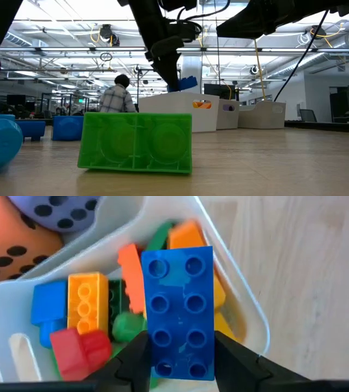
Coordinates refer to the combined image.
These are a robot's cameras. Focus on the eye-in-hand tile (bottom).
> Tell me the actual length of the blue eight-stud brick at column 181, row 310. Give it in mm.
61 millimetres
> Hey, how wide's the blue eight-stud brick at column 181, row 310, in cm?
3.1 centimetres
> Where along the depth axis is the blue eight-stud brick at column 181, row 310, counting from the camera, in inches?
3.7 inches
